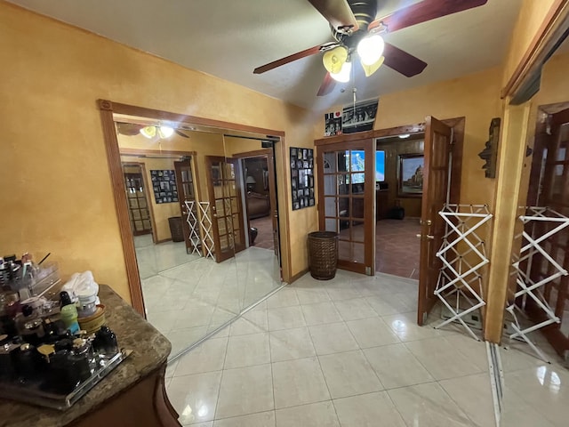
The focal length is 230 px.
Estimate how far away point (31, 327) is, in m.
0.854
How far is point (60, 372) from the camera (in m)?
0.708
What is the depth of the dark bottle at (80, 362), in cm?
73.0
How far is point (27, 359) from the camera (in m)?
0.731
